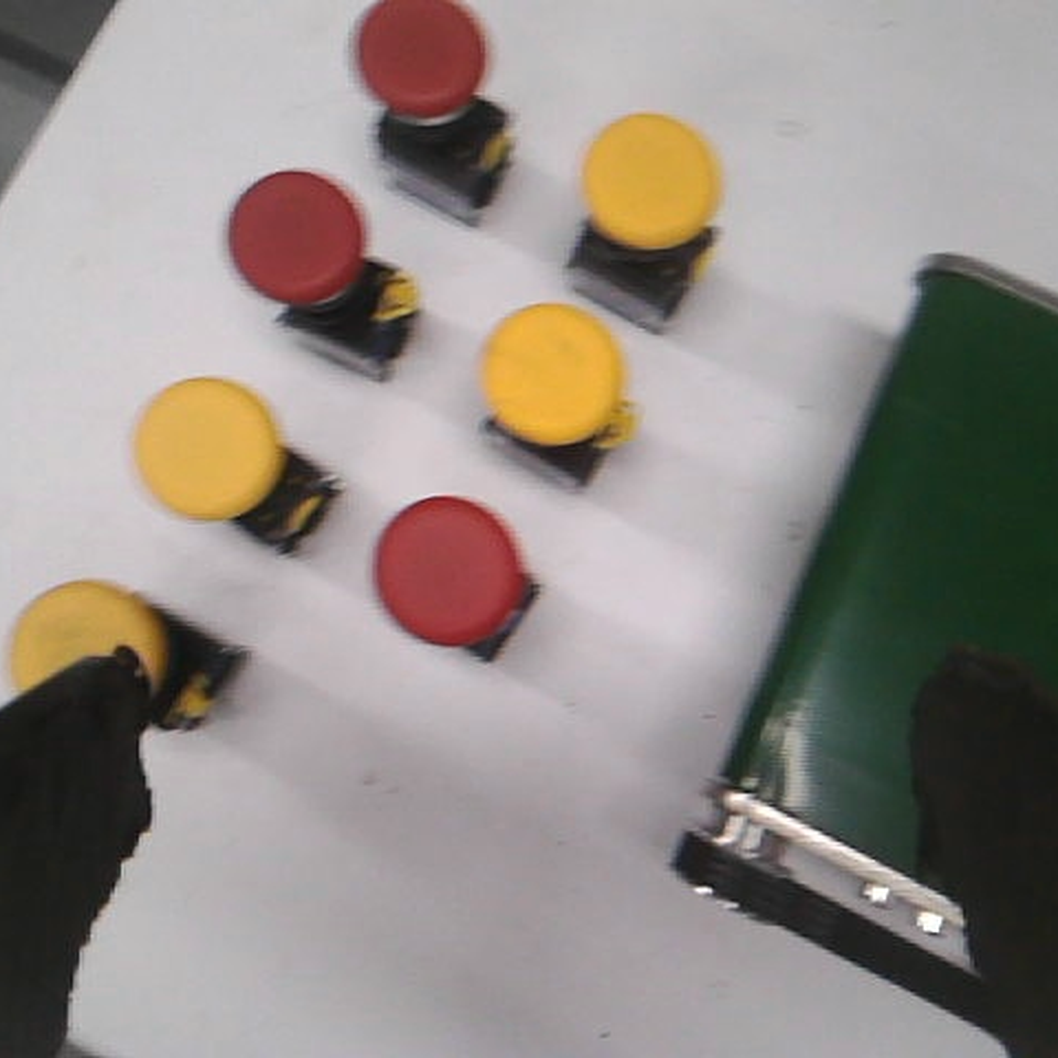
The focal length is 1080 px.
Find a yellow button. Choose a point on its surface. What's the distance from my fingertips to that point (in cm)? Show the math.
Where the fingertips would meet: at (538, 793), depth ≈ 11.6 cm
Yellow button: at (651, 166), depth ≈ 29.0 cm
Forward = object depth - fingertip depth = 29.0 - 11.6 = 17.4 cm
Right of the fingertips ≈ 3.0 cm
Down from the fingertips ≈ -11.8 cm
Distance = sqrt(forward^2 + right^2 + down^2) = sqrt(17.4^2 + 3.0^2 + (-11.8)^2) = 21.2 cm
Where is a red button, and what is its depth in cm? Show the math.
Position in the image: (298, 230)
Edge pixels: (230, 236), (362, 236)
Span in the image = 362 - 230 = 132 px
Actual span ≈ 3.5 cm
Depth = focal length * actual span / span in the image = 1080 * 3.5 / 132 = 28.6 cm
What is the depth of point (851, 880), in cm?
26.7
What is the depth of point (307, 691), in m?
0.339
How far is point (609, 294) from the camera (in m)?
0.344
